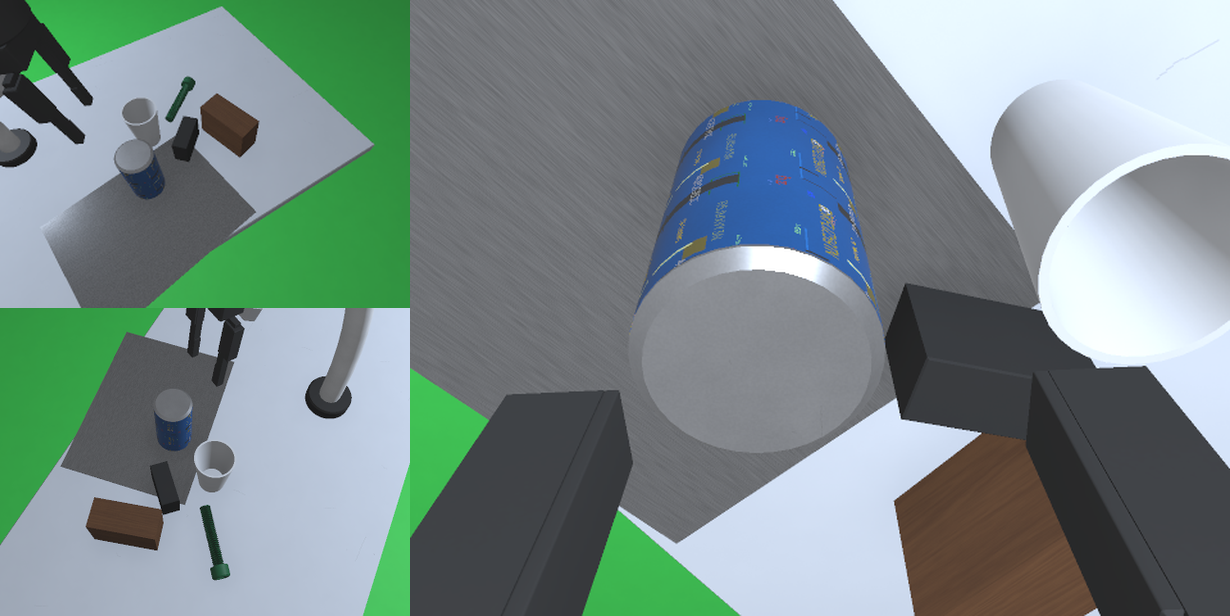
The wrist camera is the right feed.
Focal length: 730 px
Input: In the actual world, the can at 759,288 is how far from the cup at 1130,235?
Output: 15.5 cm.
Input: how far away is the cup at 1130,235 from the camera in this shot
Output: 26.2 cm.
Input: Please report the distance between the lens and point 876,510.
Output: 39.8 cm.
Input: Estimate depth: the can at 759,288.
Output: 17.4 cm.
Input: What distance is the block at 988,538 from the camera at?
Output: 32.8 cm.
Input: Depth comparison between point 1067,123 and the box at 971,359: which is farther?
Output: The box at 971,359.
